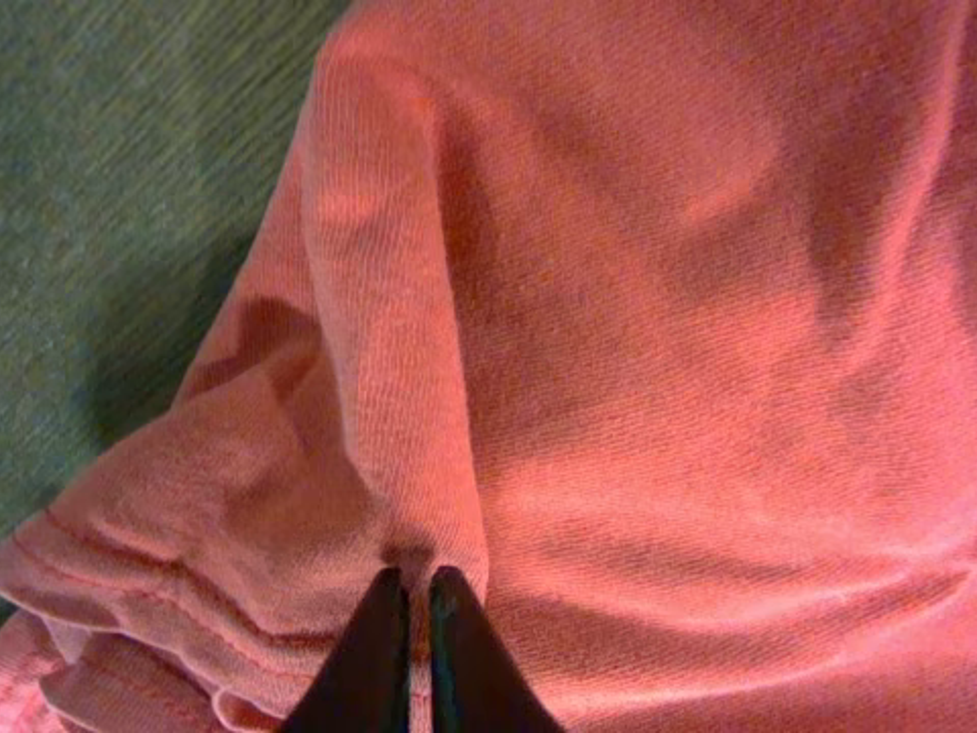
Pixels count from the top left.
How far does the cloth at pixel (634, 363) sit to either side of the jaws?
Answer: Right by 3.2 cm.
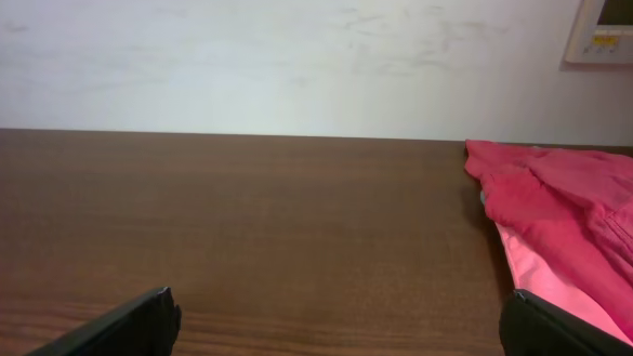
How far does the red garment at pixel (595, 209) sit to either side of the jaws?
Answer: Right by 23.5 cm.
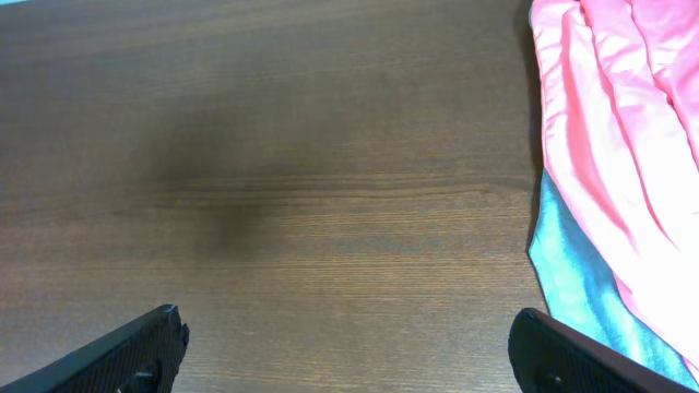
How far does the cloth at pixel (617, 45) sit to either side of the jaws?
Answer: Right by 27.2 cm.
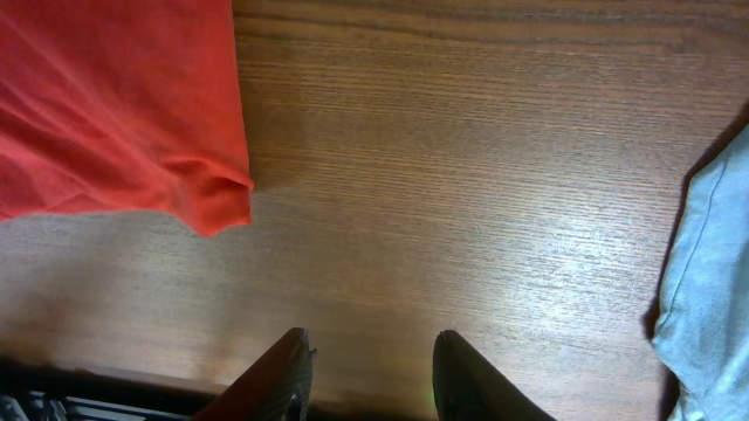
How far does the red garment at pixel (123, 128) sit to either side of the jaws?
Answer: Left by 14.9 cm.
